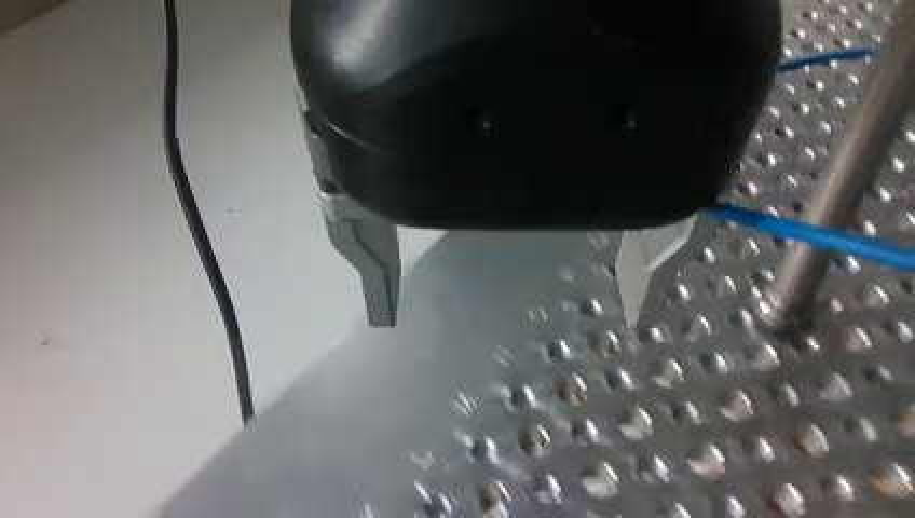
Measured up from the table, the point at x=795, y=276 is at 2.1cm.
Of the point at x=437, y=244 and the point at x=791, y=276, the point at x=437, y=244 is lower.
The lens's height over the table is 16.5cm.
